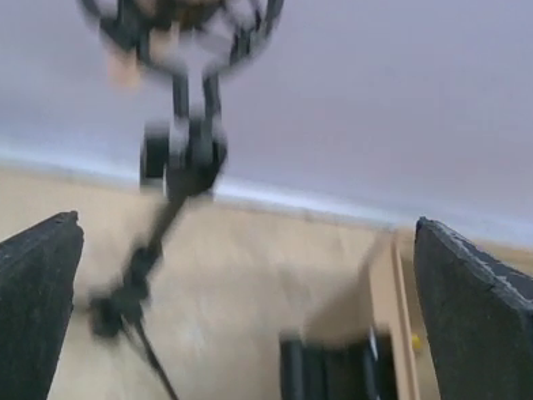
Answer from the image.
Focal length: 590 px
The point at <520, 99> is 214 mm above the work surface.
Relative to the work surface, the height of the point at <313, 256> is 0 mm.
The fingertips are 361 mm off the work surface.
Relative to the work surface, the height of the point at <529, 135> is 174 mm.
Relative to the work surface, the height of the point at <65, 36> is 151 mm.
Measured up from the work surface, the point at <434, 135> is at 143 mm.
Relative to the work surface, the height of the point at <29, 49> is 126 mm.
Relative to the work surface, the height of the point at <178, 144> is 283 mm.
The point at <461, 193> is 56 mm above the work surface.
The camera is 492 mm above the work surface.
